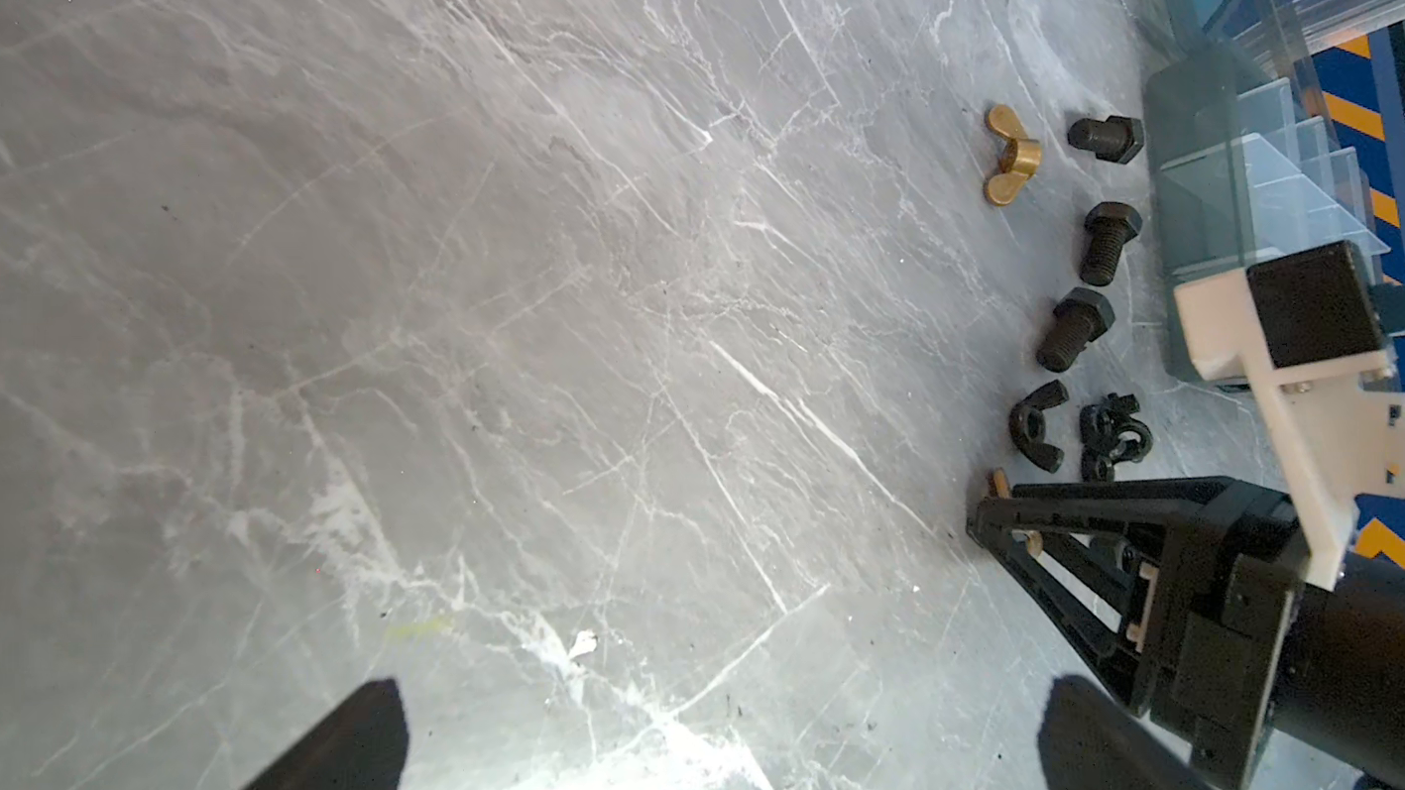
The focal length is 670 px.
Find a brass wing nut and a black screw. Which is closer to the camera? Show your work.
Brass wing nut: pixel (1024, 153), depth ≈ 31.8 cm
Black screw: pixel (1111, 136), depth ≈ 37.2 cm
Comparison: 31.8 < 37.2
Answer: brass wing nut
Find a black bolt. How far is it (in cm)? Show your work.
Pixel: (1084, 313)
Edge pixels: (1037, 362), (1103, 297)
Size in the image = sqrt((1103 - 1037)^2 + (362 - 297)^2) = 93 px
Physical size ≈ 4.4 cm
Distance from the camera = focal length * physical size / size in the image = 670 * 4.4 / 93 = 31.7 cm
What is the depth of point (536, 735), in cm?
17.2
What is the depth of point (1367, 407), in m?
0.192
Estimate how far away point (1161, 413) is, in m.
0.397
